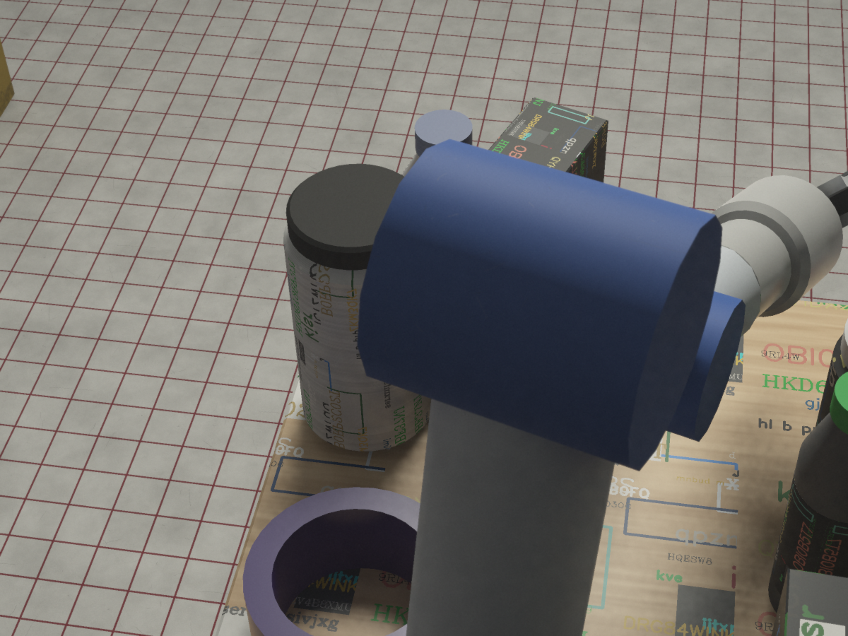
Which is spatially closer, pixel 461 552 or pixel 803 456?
pixel 461 552

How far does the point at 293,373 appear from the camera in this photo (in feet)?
5.608

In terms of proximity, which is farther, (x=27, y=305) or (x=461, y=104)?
(x=461, y=104)

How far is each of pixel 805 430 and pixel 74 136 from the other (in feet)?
4.629

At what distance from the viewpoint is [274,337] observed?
1.751 meters

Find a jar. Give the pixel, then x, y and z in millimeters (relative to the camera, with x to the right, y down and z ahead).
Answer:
[329,309], at (-46, -4, 745)

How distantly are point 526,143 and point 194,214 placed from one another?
4.035 ft

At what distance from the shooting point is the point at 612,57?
2.131 meters

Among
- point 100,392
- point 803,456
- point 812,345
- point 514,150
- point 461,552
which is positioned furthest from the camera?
point 100,392

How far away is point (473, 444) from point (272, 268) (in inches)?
58.68

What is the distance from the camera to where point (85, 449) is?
163.6 cm

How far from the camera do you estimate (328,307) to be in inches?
29.31

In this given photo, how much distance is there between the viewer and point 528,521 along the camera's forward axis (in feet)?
1.203

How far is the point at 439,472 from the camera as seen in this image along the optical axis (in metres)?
0.375

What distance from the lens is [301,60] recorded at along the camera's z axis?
2.144 m

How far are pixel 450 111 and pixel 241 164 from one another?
47.79 inches

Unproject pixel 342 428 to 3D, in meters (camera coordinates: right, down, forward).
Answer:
(-0.043, 0.059, 0.807)

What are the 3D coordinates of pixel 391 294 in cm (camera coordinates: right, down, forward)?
(-0.7, -0.5, 34.3)
